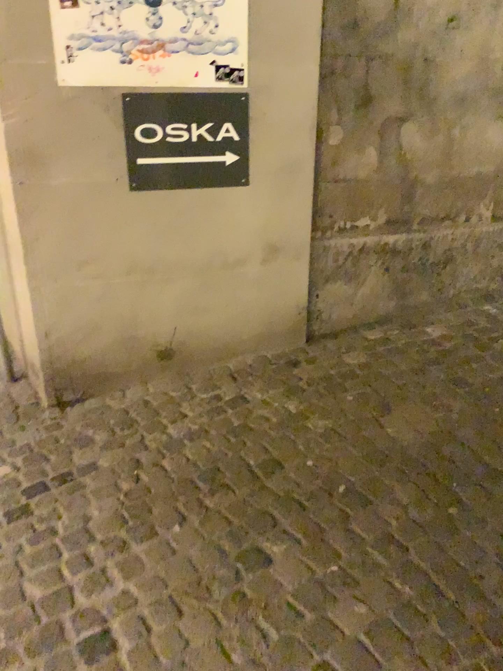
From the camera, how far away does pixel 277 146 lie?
2.62 m

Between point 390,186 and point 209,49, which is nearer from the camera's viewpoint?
point 209,49

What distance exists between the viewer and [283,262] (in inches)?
112

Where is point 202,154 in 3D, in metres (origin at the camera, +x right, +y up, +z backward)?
(-0.22, 0.78, -2.52)

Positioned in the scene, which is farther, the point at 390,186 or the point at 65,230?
the point at 390,186

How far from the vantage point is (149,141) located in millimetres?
2422

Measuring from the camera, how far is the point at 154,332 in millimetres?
2764

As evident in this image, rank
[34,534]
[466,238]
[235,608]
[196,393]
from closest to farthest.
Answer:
[235,608]
[34,534]
[196,393]
[466,238]

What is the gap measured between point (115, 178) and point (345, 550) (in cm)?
176

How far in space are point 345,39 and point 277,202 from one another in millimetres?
813

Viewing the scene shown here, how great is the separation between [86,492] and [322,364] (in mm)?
1342

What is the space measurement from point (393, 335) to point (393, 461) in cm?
112

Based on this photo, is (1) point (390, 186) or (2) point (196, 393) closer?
(2) point (196, 393)

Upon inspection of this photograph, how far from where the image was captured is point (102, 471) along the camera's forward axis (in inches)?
86.0

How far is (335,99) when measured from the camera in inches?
107

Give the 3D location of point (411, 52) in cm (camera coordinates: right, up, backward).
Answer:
(79, 136, -275)

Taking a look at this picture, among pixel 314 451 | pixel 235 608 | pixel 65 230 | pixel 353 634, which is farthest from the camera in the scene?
pixel 65 230

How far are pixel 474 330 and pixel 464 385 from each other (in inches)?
23.6

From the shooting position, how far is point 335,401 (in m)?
2.56

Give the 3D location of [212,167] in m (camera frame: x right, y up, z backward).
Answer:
(-0.17, 0.73, -2.56)

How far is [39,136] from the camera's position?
2277mm

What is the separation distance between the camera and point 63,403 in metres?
2.76

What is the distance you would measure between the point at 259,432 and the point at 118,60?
1637mm
